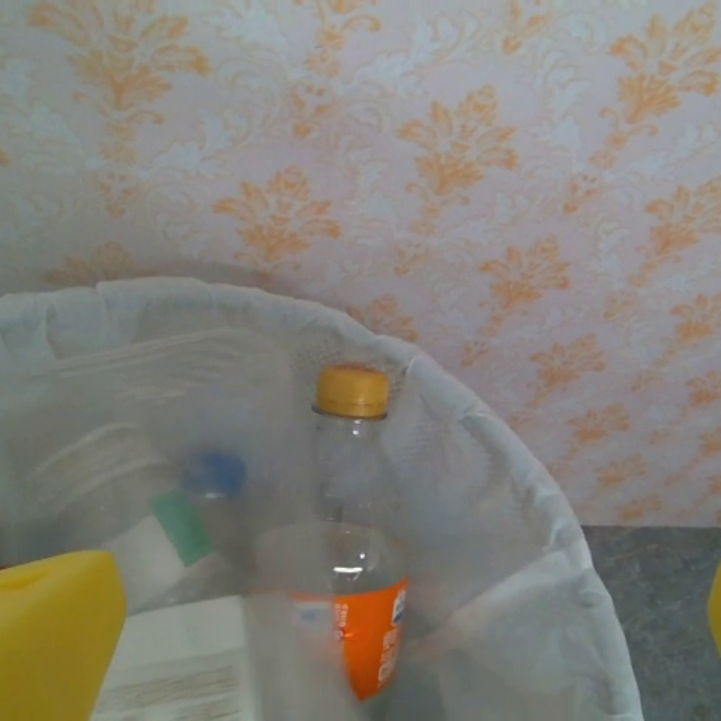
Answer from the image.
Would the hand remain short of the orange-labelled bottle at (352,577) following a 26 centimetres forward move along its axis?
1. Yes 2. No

2

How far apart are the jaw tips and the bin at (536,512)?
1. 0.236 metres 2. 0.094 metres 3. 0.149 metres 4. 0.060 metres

3

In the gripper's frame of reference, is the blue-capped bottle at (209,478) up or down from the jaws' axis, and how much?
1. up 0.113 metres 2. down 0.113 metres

2

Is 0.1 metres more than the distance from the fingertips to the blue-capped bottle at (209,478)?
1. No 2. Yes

1

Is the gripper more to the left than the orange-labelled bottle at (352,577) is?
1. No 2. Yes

1

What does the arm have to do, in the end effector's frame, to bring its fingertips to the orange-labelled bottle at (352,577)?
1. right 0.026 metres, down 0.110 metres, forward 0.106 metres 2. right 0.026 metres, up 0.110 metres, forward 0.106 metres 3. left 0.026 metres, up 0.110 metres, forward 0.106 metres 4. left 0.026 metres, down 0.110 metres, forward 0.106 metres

4

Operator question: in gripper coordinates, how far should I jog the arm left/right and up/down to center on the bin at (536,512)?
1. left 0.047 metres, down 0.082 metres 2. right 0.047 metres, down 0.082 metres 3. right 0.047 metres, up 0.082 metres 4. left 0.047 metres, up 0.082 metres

2

